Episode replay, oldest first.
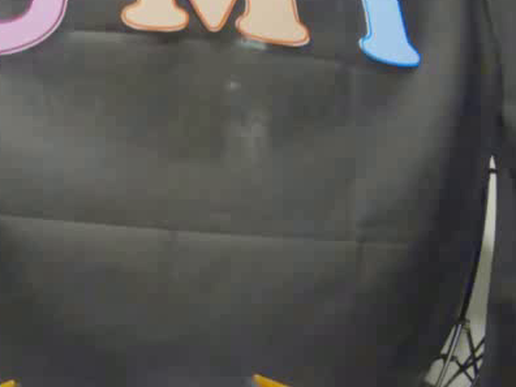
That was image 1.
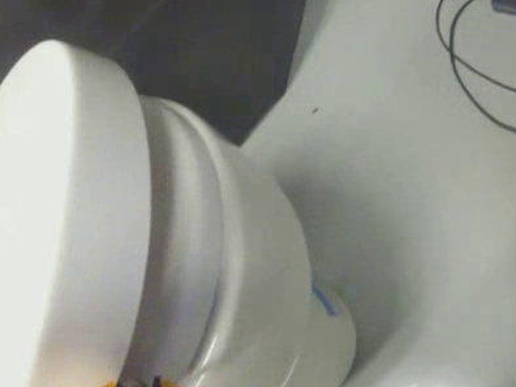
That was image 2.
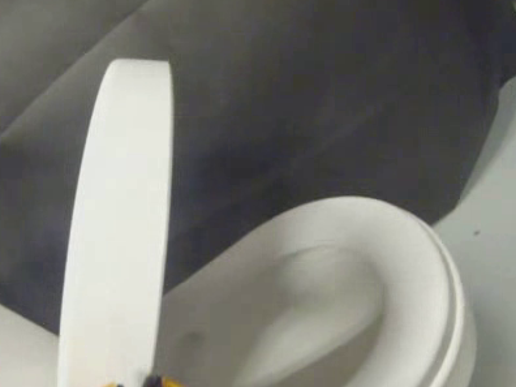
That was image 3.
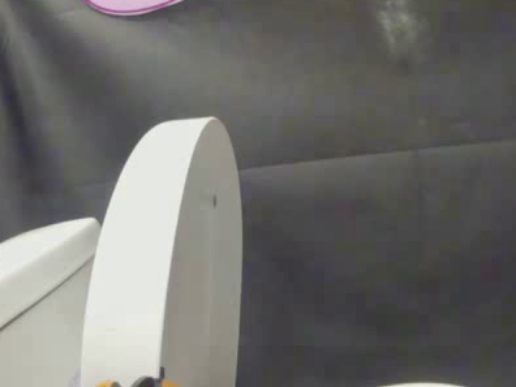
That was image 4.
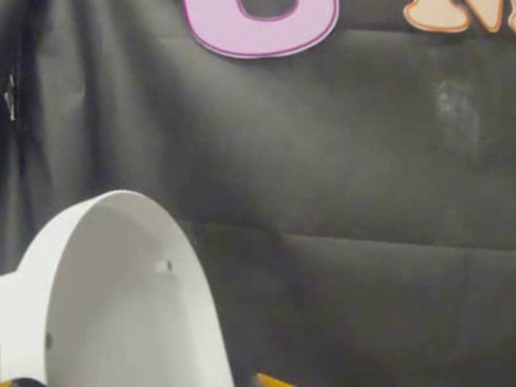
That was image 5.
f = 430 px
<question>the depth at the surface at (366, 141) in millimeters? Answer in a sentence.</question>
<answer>The depth of the surface at (366, 141) is 697mm.</answer>
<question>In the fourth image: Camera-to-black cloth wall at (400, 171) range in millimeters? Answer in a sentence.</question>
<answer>Looking through the camera, the black cloth wall at (400, 171) is about 664mm away.</answer>
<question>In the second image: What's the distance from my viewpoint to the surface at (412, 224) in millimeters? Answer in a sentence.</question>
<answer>The surface at (412, 224) lies at roughly 478mm from the camera.</answer>
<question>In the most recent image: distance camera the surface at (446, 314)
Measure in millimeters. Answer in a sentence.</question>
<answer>In camera coordinates, the surface at (446, 314) has a depth of 645mm.</answer>
